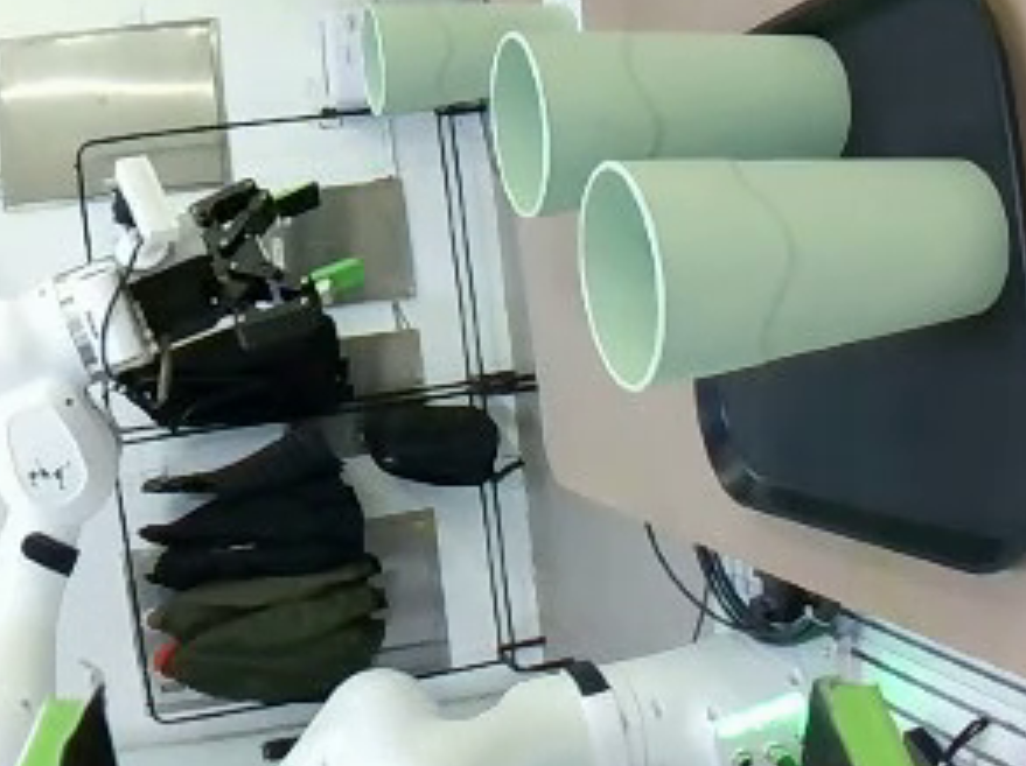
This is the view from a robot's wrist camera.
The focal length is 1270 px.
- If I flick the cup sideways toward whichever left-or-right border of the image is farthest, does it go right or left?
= left
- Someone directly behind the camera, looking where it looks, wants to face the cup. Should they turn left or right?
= right
